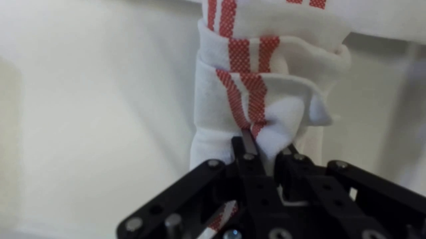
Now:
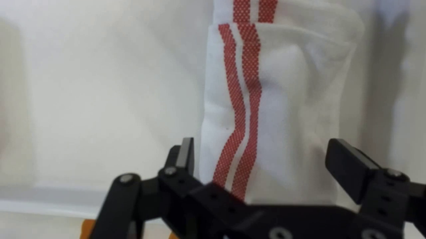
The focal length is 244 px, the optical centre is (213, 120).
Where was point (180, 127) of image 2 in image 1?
hidden
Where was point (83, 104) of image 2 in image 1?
[76, 159]
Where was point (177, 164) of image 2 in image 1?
on the gripper
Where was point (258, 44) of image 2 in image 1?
moved
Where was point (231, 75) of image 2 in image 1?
moved
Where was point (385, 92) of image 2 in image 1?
hidden
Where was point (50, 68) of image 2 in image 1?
[45, 118]
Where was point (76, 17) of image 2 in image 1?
[81, 74]
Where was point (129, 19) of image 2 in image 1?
[140, 87]
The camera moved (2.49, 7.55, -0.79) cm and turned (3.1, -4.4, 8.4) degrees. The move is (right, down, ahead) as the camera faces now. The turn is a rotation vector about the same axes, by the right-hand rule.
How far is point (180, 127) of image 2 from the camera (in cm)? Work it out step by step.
Same point in image 1: hidden, so can't triangulate
Estimated depth ≈ 21.4 cm
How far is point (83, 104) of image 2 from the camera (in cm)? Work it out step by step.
Same point in image 1: (76, 159)
Lens distortion: small
With the camera's turn undone = (76, 159) rotated by (-3.1, 4.4, -8.4) degrees = (106, 189)
Shift in y = 189 - 104 = 85 px
Pixels from centre = 189 - 120 = 69 px
Depth = (focal length · move down - pixels from centre · move ahead) / shift = (244 · 7.55 - 69 · (-0.79)) / 85 = (1842.2 - (-54.51)) / 85 = 1896.71 / 85 = 22.3 cm
